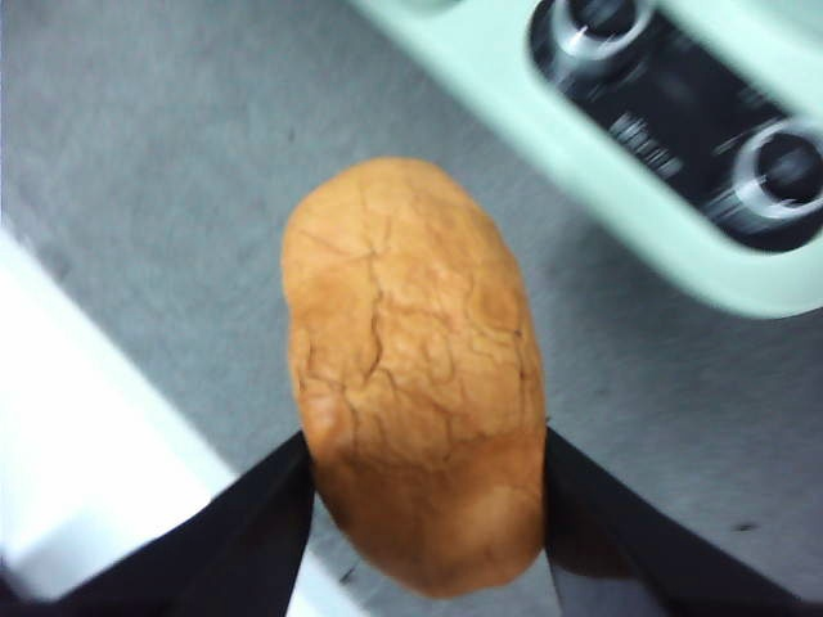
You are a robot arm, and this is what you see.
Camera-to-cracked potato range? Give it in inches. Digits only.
4.1
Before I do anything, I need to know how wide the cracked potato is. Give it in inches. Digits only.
1.9
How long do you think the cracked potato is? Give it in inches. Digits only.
3.5
